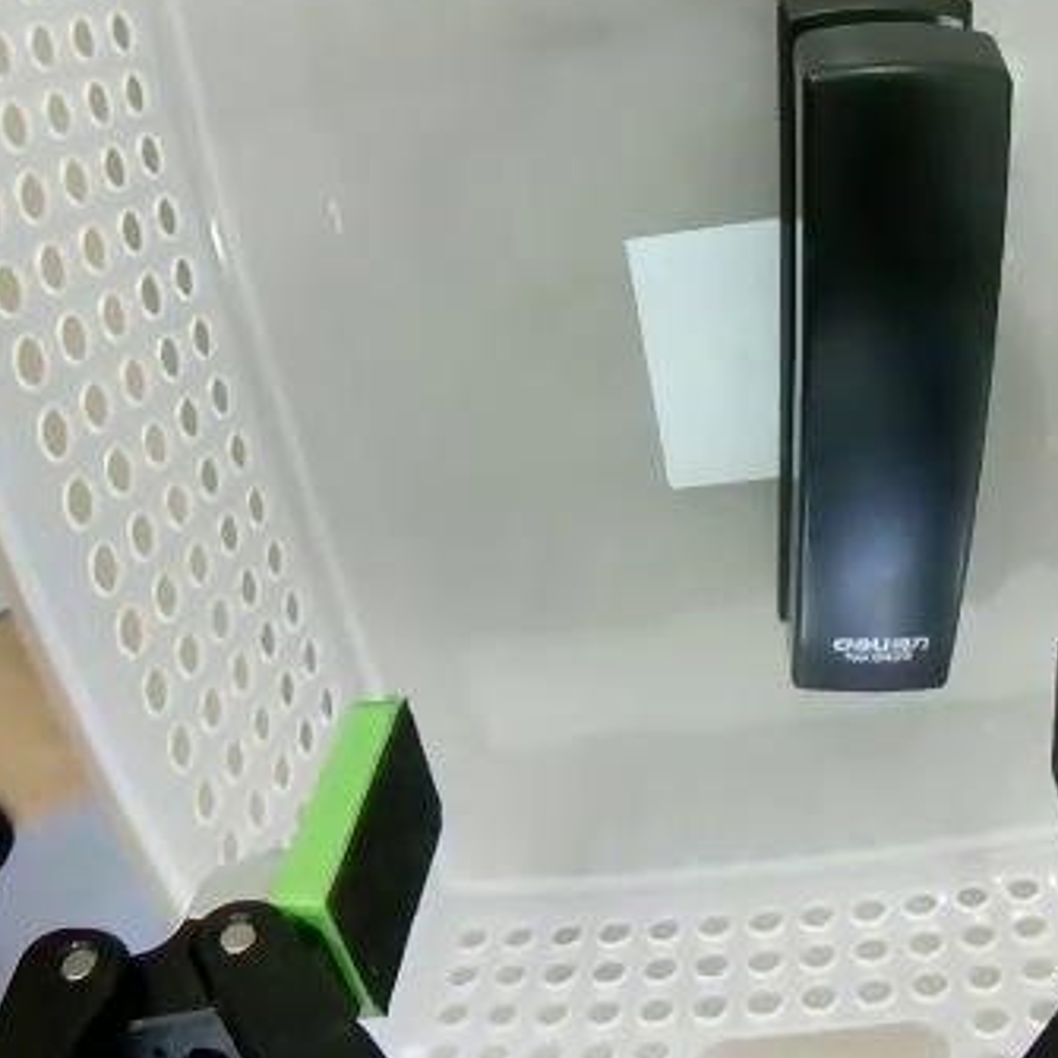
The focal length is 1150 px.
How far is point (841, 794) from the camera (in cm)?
24.3
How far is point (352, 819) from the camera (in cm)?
11.8
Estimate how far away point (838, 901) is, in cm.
24.0
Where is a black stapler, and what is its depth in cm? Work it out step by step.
Position in the image: (892, 377)
Edge pixels: (781, 334), (996, 334)
Size in the image = 996 - 781 = 215 px
Actual size: about 3.1 cm
Depth = focal length * actual size / size in the image = 1150 * 3.1 / 215 = 16.6 cm
